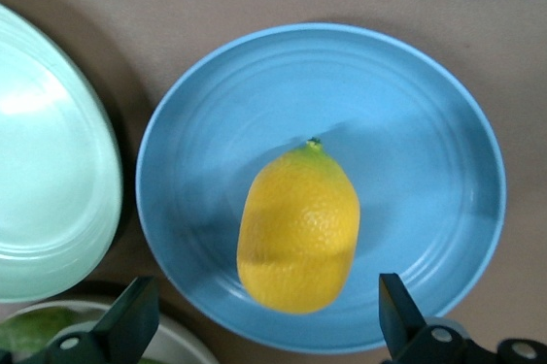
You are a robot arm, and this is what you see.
Question: Answer right or left: where is the blue plate @ (418, 151) relative to the lemon @ (298, 229) in the photo?
Answer: right

Question: On the screen, to get to the lemon @ (298, 229), which vertical direction does the blue plate @ (418, 151) need to take?
Answer: down

